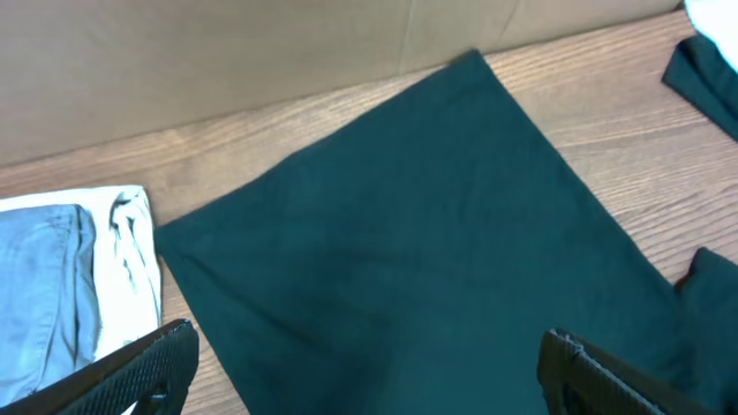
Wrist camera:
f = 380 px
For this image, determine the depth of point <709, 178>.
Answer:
Approx. 474 mm
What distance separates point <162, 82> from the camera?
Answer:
Approx. 391 mm
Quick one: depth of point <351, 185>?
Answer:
Approx. 463 mm
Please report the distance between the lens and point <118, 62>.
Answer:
Approx. 349 mm
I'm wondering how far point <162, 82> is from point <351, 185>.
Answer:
Approx. 233 mm
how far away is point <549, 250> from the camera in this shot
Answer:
Approx. 446 mm
